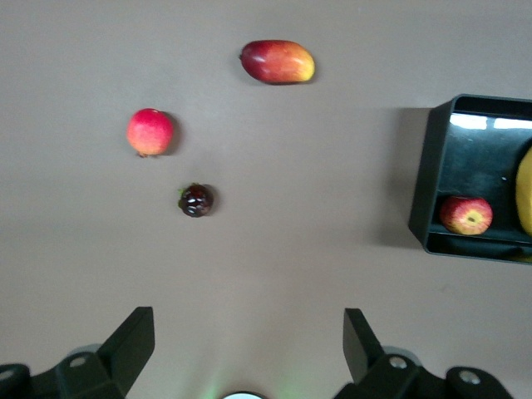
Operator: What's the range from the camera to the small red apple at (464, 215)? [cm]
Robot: around 52.4 centimetres
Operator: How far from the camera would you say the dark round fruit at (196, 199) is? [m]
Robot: around 0.572 metres
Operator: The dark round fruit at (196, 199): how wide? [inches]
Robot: around 2.2 inches
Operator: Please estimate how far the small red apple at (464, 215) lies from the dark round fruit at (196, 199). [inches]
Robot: around 17.8 inches
